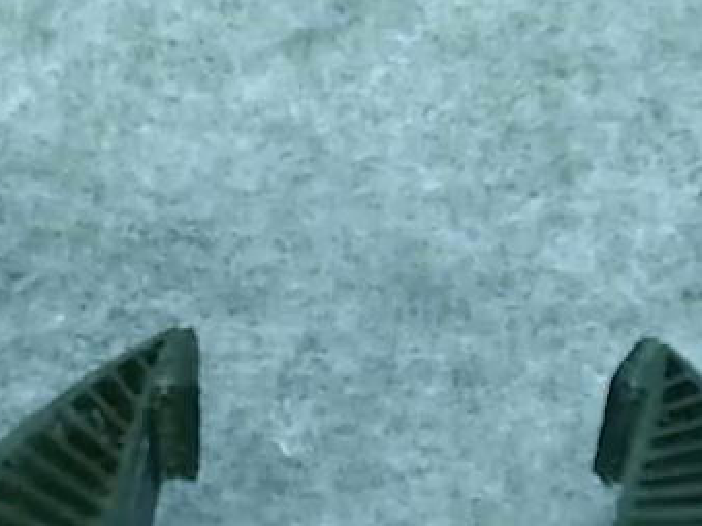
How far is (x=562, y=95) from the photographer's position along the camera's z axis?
142 millimetres

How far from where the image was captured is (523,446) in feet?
0.465

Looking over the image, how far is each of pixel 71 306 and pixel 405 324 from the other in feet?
0.159

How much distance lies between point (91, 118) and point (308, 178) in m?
0.033

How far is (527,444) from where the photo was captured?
14.2 cm

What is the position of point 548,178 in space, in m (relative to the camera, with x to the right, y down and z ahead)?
(0.029, -0.013, 0.142)

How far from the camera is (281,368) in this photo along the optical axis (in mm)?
136

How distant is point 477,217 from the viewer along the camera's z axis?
0.461 feet

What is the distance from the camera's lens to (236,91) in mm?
134

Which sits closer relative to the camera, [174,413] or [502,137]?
[174,413]

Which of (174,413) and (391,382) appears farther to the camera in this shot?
(391,382)

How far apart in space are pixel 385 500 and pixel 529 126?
0.059 meters

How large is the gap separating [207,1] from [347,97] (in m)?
0.025

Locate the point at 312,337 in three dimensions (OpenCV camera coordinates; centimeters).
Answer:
(-0.6, 1.1, 13.7)

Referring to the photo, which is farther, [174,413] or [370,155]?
[370,155]

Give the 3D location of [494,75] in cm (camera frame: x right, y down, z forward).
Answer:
(2.2, -2.8, 14.1)

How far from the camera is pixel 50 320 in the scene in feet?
0.429

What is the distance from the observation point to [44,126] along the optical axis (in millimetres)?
130

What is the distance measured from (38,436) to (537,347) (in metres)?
0.074

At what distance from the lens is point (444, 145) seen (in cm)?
14.0
